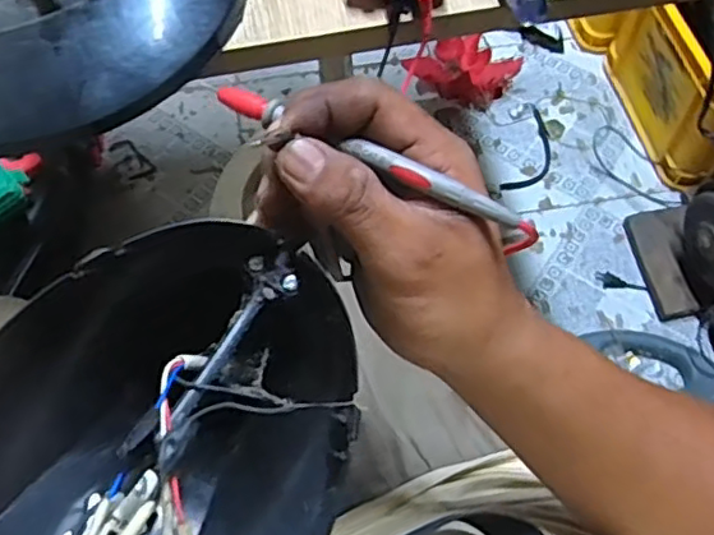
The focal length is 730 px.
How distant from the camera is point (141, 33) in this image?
0.495m

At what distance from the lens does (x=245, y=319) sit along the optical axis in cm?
29.6

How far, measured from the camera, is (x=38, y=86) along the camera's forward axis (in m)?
0.482

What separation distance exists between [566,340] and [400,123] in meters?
0.125

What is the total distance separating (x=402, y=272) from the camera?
0.906 feet

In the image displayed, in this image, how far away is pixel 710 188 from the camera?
1.094 metres

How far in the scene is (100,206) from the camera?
1.253m

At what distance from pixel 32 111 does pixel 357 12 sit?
240mm

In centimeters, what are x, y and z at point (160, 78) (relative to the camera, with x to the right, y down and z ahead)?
(-13.5, -13.2, 49.6)

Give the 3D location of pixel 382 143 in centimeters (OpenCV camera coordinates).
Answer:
(1.0, -5.1, 29.0)

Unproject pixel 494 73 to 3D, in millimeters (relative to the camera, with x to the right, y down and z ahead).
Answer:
(263, -375, 1371)

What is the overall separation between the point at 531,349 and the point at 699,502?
11.9 cm

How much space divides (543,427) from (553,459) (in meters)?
0.028

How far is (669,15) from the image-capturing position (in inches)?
46.71

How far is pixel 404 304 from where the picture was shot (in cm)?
28.6

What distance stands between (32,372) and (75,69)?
25.3 centimetres

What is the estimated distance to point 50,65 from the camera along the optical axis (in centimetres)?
48.4
